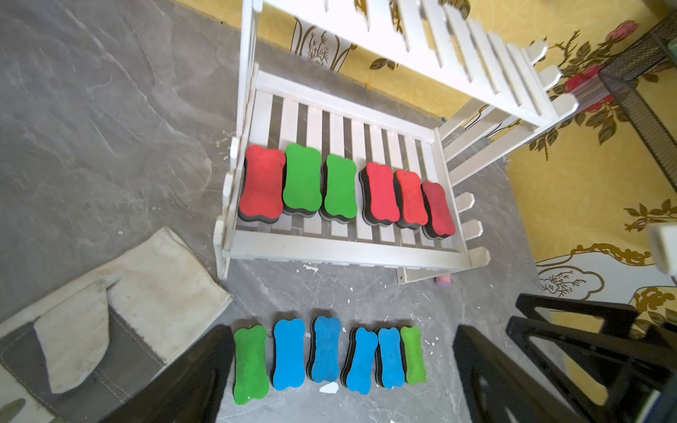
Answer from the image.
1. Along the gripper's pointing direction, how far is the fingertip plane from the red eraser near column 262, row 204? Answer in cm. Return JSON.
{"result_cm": 12.6}
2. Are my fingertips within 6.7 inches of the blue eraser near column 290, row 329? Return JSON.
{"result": false}
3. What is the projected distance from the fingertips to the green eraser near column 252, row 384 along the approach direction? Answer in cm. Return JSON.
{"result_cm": 9.0}
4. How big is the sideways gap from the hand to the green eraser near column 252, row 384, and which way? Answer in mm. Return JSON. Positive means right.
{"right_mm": -99}
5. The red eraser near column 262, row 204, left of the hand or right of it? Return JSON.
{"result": "left"}
